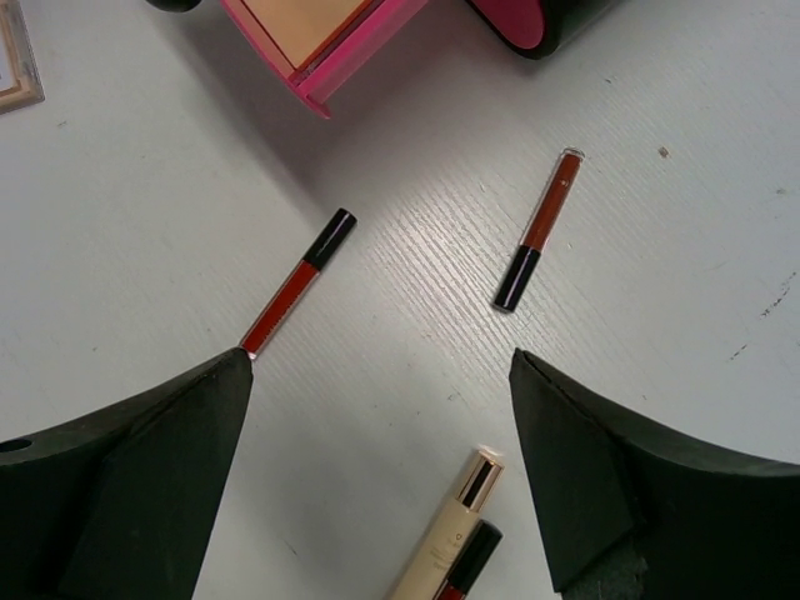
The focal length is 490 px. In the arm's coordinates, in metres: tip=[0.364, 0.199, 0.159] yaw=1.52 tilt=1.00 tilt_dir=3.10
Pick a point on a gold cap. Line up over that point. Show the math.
Gold cap: at (484, 469)
Spot straight below the gripper: (393, 362)
Offset right in the image ≈ 0.052 m
Offset up in the image ≈ -0.059 m
Image right, in the arm's axes = (cos(yaw), sin(yaw)) = (cos(1.52), sin(1.52)) = (0.051, 0.999)
Image up, in the arm's axes = (-sin(yaw), cos(yaw)) = (-0.999, 0.051)
Move = offset right × image right + offset up × image up = 0.052 × (0.051, 0.999) + (-0.059) × (-0.999, 0.051) = (0.062, 0.049) m
Target = tip + move = (0.364, 0.199) + (0.062, 0.049) = (0.426, 0.248) m
Distance to move = √(0.062² + 0.049²) = 0.079 m
Lined up already (within 0.02 m)? 0.079 ≥ 0.02, so no
